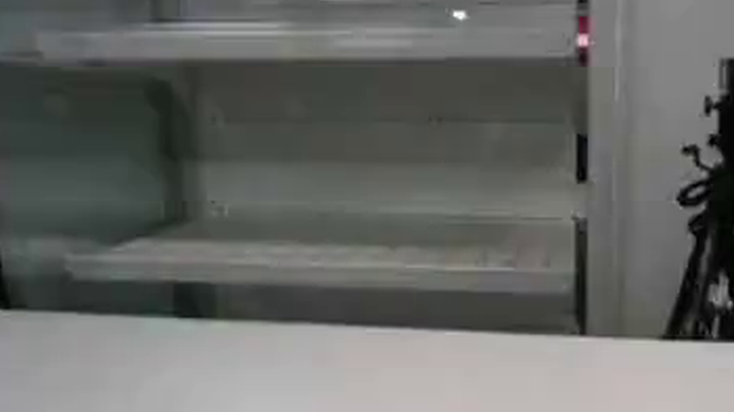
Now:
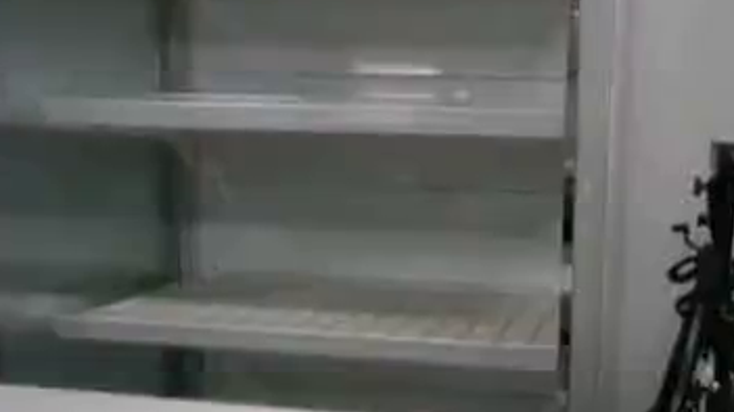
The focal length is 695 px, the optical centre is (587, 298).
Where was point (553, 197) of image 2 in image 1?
[563, 127]
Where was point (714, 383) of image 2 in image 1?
[727, 303]
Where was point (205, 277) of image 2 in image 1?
[213, 214]
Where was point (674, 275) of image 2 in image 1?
[684, 199]
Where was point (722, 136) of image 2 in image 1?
[732, 54]
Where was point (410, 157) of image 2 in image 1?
[413, 88]
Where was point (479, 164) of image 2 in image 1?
[483, 92]
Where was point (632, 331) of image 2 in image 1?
[641, 258]
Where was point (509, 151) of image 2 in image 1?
[513, 78]
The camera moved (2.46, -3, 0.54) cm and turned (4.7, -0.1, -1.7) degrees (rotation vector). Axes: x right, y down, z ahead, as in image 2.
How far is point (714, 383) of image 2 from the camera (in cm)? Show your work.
In image 1: (727, 303)
Lens distortion: small
Without the rotation = (727, 303) rotated by (-4.7, 0.1, 1.7) degrees = (728, 364)
Shift in y = 364 - 383 = -19 px
Pixels from centre = 364 - 298 = 66 px
Depth = (focal length × move down - pixels from centre × move ahead) / shift = (695 × (-3) - 66 × 0.54) / (-19) = (-2085 - 35.64) / (-19) = -2120.64 / (-19) = 111.6 cm
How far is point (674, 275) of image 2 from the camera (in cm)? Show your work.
In image 1: (684, 199)
Lens distortion: small
Without the rotation = (684, 199) rotated by (-4.7, 0.1, 1.7) degrees = (686, 260)
Shift in y = 260 - 275 = -15 px
Pixels from centre = 260 - 298 = -38 px
Depth = (focal length × move down - pixels from centre × move ahead) / shift = (695 × (-3) - (-38) × 0.54) / (-15) = (-2085 - (-20.52)) / (-15) = -2064.48 / (-15) = 137.6 cm
